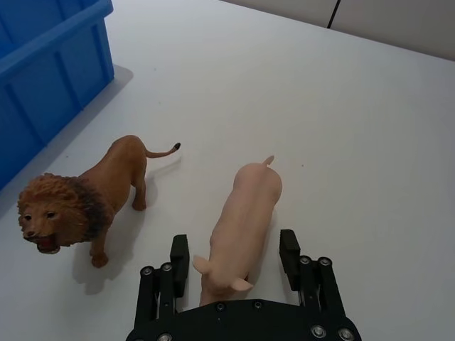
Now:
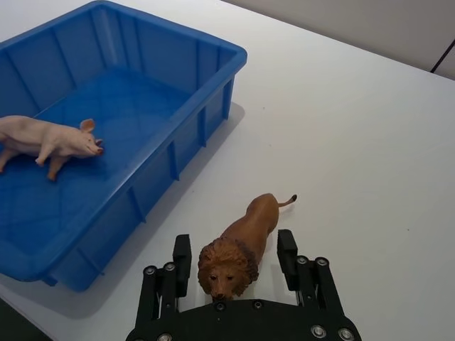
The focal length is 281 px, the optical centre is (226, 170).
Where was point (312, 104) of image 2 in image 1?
[208, 61]
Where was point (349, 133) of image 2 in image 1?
[246, 83]
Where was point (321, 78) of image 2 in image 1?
[219, 37]
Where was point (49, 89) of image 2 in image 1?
out of view
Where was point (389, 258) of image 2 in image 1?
[284, 192]
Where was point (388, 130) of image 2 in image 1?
[285, 77]
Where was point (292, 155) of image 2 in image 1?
[184, 109]
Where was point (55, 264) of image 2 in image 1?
out of view
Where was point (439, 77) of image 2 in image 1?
[333, 29]
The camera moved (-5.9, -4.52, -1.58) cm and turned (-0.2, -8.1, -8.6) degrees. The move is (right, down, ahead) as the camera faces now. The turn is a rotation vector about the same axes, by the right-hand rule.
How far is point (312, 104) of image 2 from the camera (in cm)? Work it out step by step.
Same point in image 1: (208, 61)
Lens distortion: small
Without the rotation = (208, 61) rotated by (0.2, 8.1, 8.6) degrees = (264, 61)
Parallax in x = 264 − 312 = -48 px
Pixels from centre = 264 − 226 = 38 px
Depth = (focal length × move right − pixels from centre × move ahead) / parallax = (281 × (-5.9) − 38 × (-1.58)) / (-48) = (-1657.9 − (-60.04)) / (-48) = -1597.86 / (-48) = 33.3 cm
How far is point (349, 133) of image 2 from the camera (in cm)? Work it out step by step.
Same point in image 1: (246, 83)
Lens distortion: small
Without the rotation = (246, 83) rotated by (0.2, 8.1, 8.6) degrees = (300, 87)
Parallax in x = 300 − 349 = -49 px
Pixels from centre = 300 − 226 = 74 px
Depth = (focal length × move right − pixels from centre × move ahead) / parallax = (281 × (-5.9) − 74 × (-1.58)) / (-49) = (-1657.9 − (-116.92)) / (-49) = -1540.98 / (-49) = 31.4 cm
